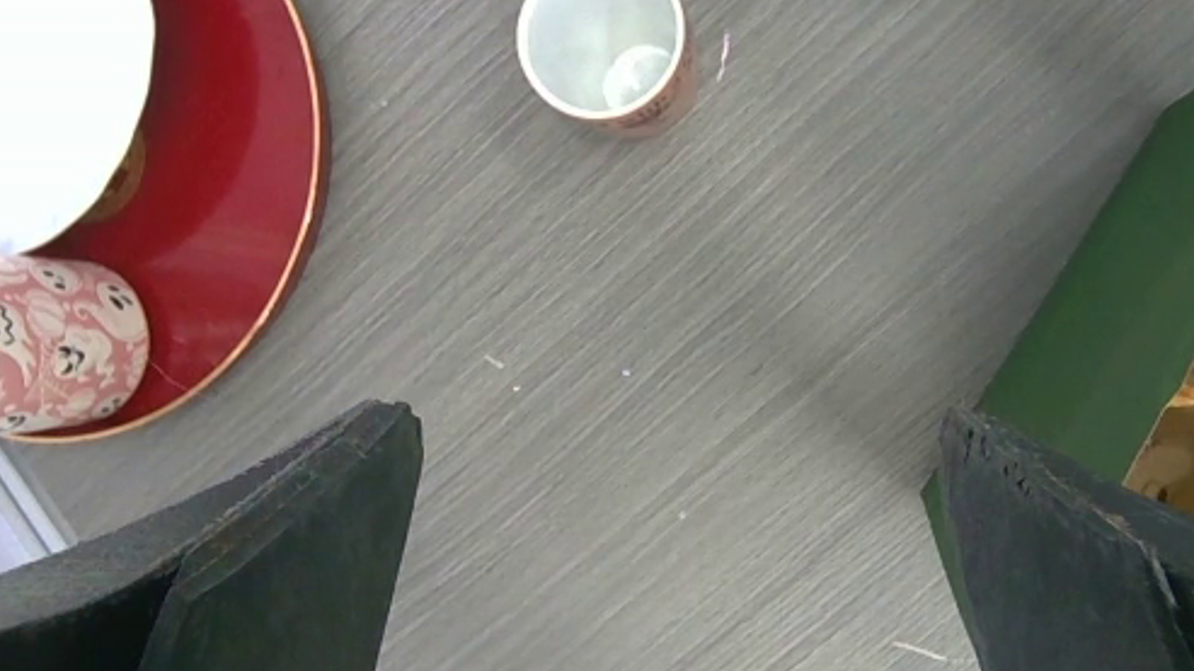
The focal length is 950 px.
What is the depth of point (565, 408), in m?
0.466
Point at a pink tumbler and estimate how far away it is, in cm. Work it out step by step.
Location: (30, 354)
Edges: (35, 257), (35, 434)
Size in the image = 434 − 257 = 177 px
Physical size ≈ 8.4 cm
Distance from the camera = focal length × physical size ÷ size in the image = 950 × 8.4 ÷ 177 = 45.1 cm
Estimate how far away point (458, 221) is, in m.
0.477
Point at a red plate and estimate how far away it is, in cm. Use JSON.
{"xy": [248, 180], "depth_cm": 49.3}
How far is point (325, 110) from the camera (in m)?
0.483
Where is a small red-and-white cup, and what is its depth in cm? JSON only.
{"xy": [606, 37], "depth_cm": 43.7}
